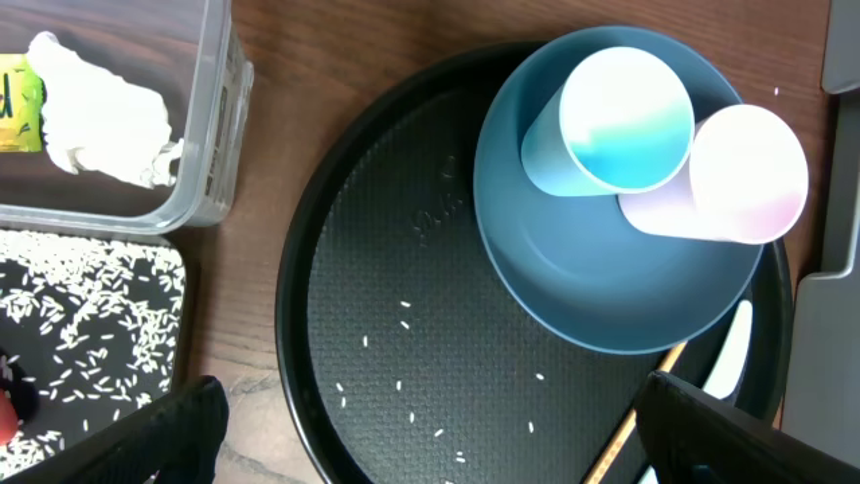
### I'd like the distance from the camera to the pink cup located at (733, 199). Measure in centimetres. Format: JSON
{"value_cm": 23.5}

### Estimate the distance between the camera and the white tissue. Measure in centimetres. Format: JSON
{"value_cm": 23.4}

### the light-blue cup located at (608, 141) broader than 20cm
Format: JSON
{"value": false}

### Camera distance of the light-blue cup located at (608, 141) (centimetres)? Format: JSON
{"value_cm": 26.7}

